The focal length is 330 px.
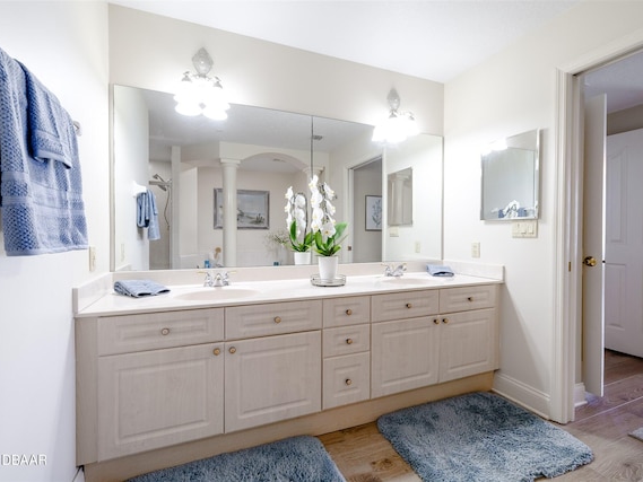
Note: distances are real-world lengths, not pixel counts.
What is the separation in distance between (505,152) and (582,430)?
165cm

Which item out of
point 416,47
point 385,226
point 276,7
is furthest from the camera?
point 385,226

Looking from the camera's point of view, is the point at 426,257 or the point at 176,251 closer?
the point at 176,251

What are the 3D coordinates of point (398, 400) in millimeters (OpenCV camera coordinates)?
(457, 949, 1956)

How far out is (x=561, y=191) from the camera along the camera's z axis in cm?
183

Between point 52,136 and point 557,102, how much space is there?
2.30m

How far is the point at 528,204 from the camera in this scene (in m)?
2.00

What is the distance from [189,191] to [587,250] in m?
2.51

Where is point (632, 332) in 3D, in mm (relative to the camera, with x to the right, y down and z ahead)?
(2659, 784, 2838)

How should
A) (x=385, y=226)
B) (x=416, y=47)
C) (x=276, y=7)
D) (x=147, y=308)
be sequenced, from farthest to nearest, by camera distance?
(x=385, y=226)
(x=416, y=47)
(x=276, y=7)
(x=147, y=308)

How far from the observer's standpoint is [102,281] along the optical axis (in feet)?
5.06

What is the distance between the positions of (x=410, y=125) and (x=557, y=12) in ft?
3.25

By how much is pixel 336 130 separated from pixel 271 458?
1974 millimetres

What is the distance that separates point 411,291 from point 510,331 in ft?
2.67

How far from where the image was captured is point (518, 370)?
2096 millimetres

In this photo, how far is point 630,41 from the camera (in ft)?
5.09

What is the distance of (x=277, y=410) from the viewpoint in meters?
1.57

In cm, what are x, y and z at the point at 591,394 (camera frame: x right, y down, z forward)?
(178, 101, 218)

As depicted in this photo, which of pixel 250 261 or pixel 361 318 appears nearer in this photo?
pixel 361 318

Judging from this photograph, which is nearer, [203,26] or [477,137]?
[203,26]

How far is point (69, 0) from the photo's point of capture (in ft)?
3.93

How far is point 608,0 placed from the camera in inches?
64.1

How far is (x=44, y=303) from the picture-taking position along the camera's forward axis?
99 cm
